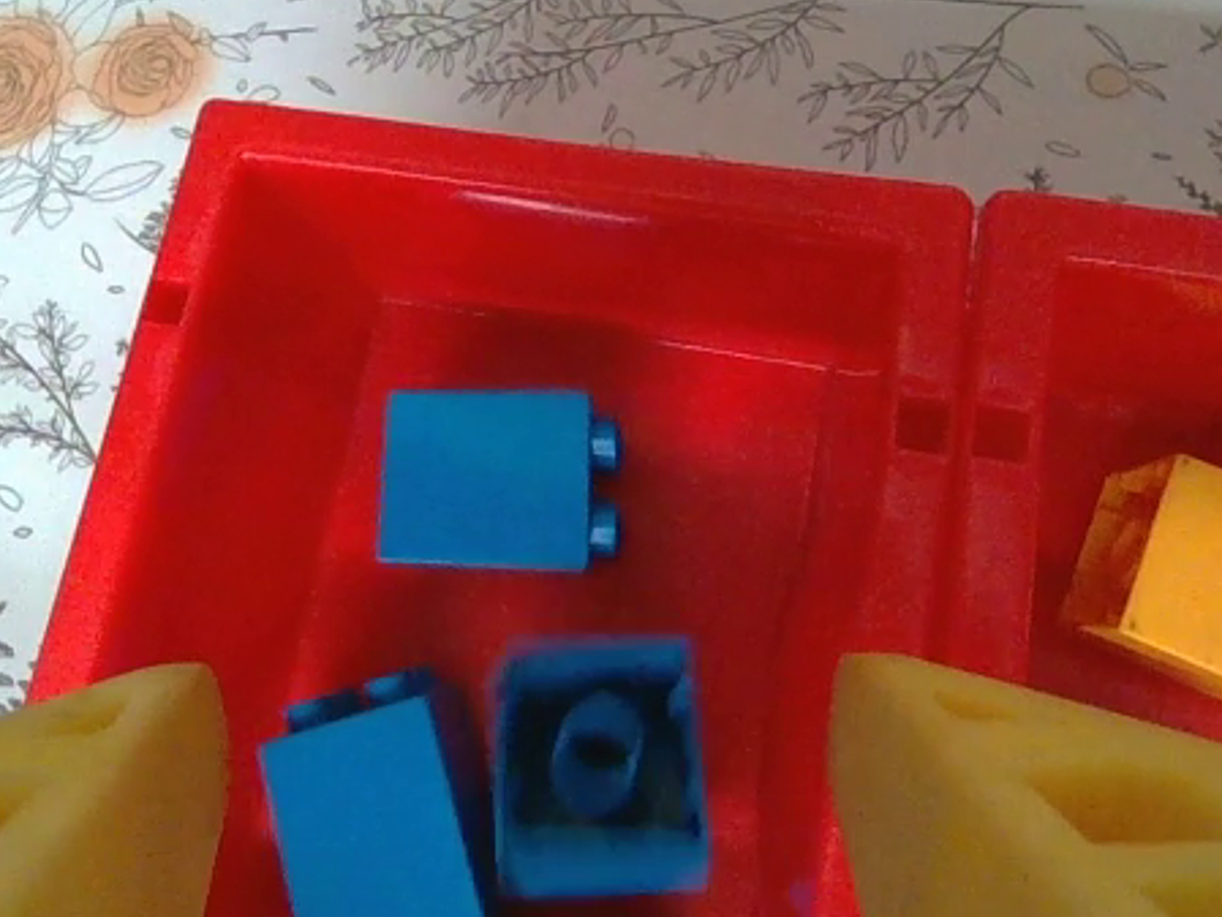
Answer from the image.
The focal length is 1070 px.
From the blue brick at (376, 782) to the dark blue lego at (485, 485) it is 5cm.
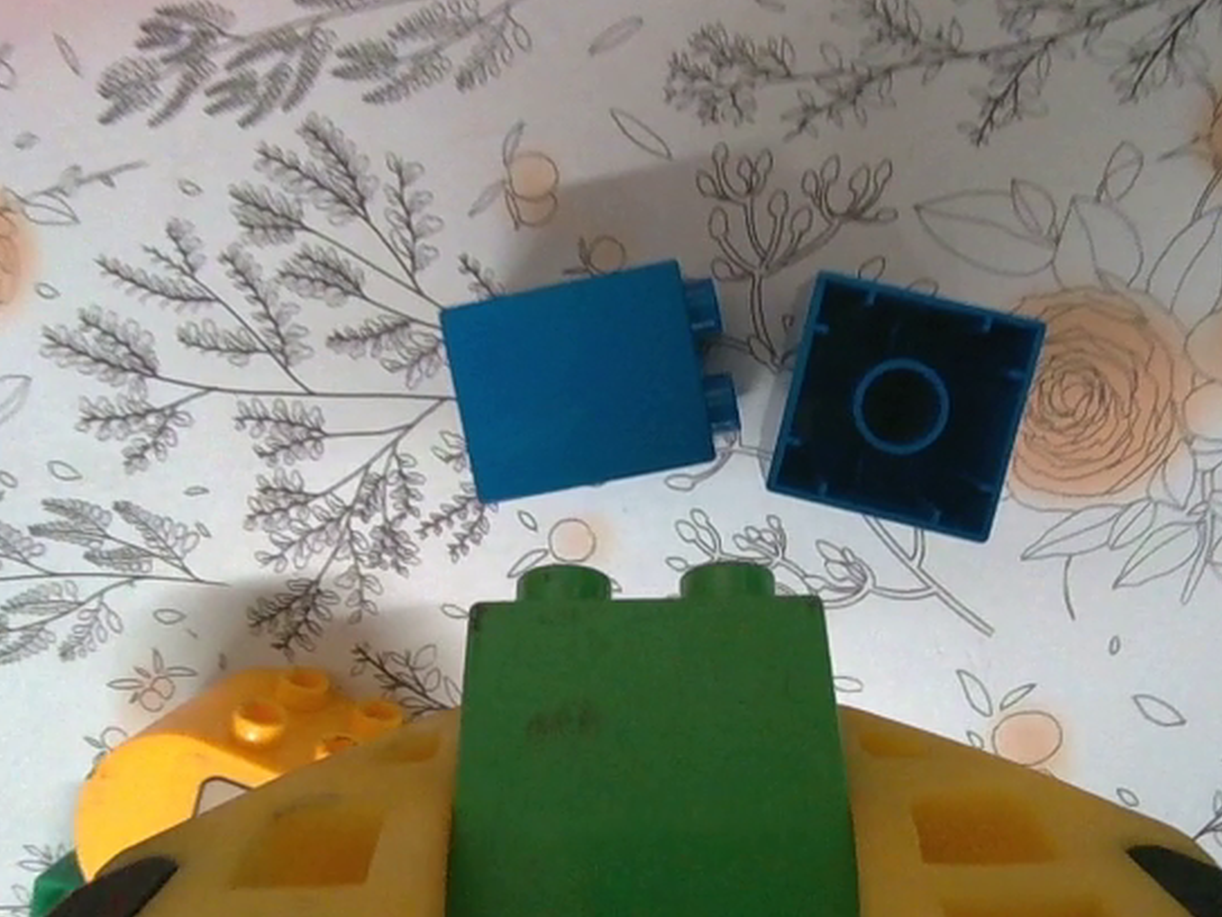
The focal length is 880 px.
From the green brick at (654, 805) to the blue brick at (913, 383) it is 8cm.
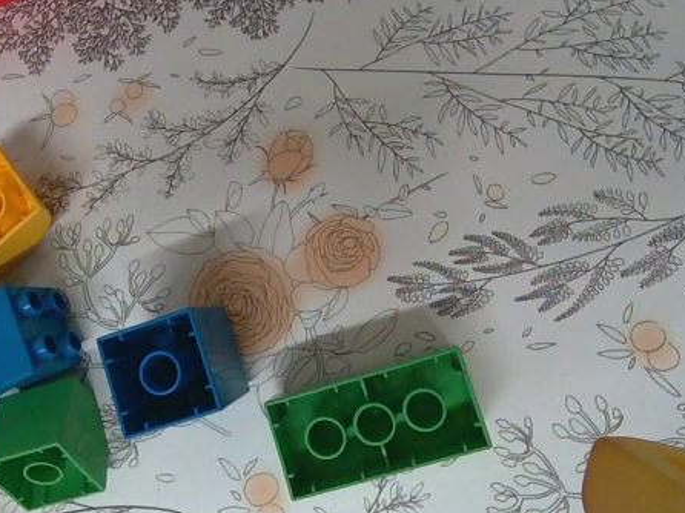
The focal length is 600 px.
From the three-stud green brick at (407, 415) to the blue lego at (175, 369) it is 7cm.
